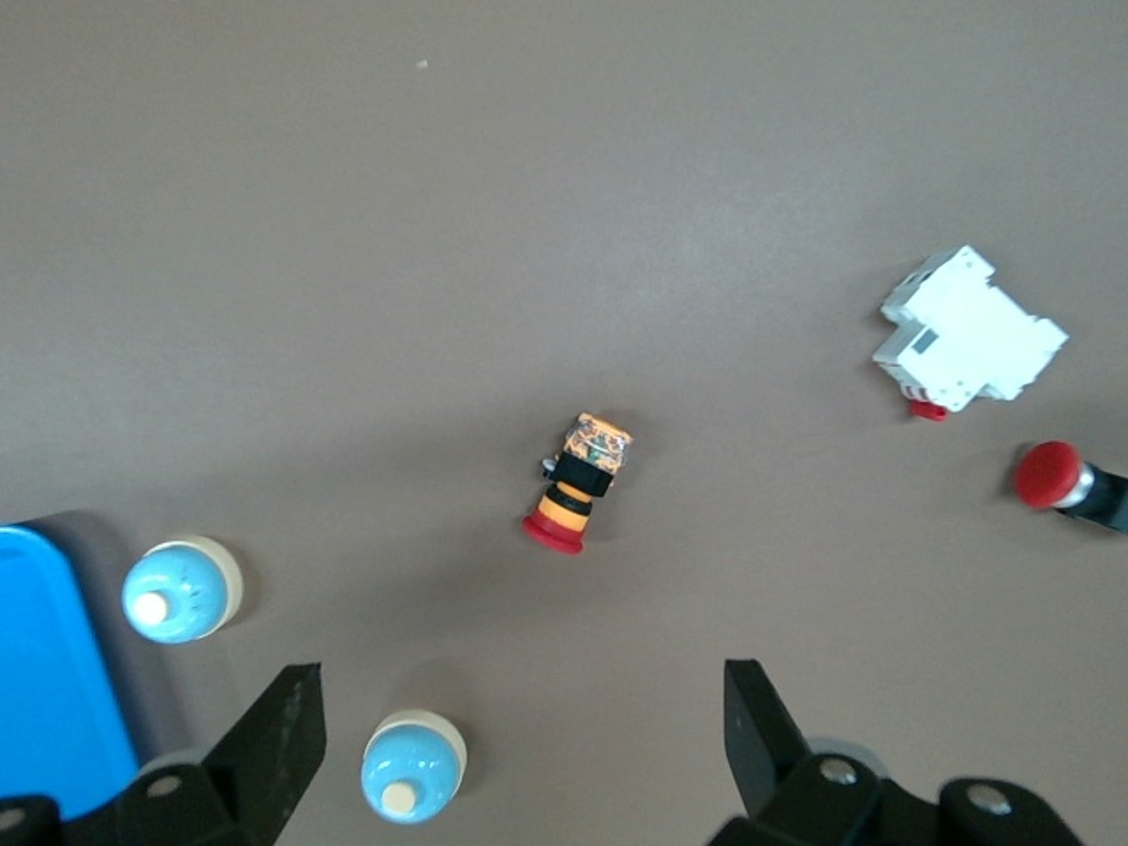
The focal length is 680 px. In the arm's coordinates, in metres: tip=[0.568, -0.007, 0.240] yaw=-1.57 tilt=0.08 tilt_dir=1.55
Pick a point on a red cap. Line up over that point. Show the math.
Red cap: at (1047, 474)
Where the gripper would land: (574, 488)
Offset right in the picture: about 0.255 m
Offset up in the picture: about 0.006 m
Picture right, in the arm's axes = (cos(yaw), sin(yaw)) = (cos(-1.57), sin(-1.57)) = (0.001, -1.000)
Picture up, in the arm's axes = (-sin(yaw), cos(yaw)) = (1.000, 0.001)
Move = offset right * picture right + offset up * picture up = 0.255 * (0.001, -1.000) + 0.006 * (1.000, 0.001) = (0.006, -0.255) m
New position = tip + move = (0.568, -0.007) + (0.006, -0.255) = (0.574, -0.262) m
Length of the move = sqrt(0.006^2 + (-0.255)^2) = 0.255 m
Already lined up (within 0.02 m)? 0.255 >= 0.02, so no
